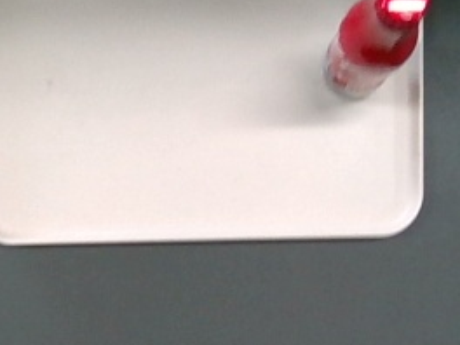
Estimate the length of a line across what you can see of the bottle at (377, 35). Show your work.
True size ≈ 4.8 cm
Edges: (346, 14), (408, 55)
Size in pixels = √((408 - 346)² + (55 - 14)²) = 74 px
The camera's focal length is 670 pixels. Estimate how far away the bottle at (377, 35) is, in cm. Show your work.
Distance from the camera = focal length × true size / size in pixels = 670 × 4.8 / 74 = 43.5 cm
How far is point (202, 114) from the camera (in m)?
0.557
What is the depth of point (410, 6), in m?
0.386
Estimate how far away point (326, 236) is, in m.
0.560
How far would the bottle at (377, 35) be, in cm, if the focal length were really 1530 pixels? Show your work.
Distance from the camera = focal length × true size / size in pixels = 1530 × 4.8 / 74 = 99.2 cm
